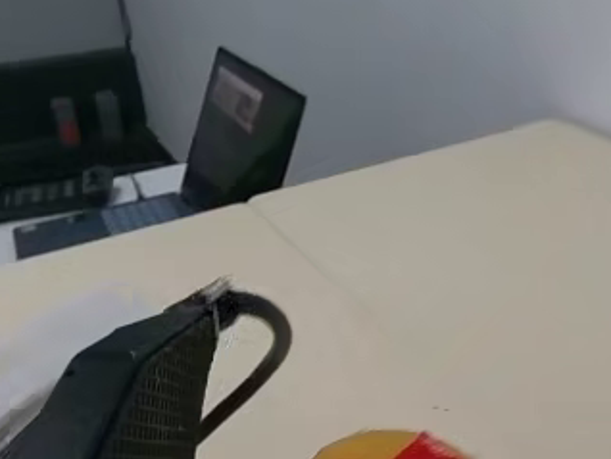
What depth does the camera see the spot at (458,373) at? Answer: Around 17.7 in.
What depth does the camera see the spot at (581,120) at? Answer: Around 32.9 in.
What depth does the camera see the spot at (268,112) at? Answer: Around 37.2 in.
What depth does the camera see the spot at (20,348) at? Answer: Around 5.7 in.
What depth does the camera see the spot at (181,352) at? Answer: Around 3.5 in.
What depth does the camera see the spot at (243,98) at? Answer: Around 38.9 in.
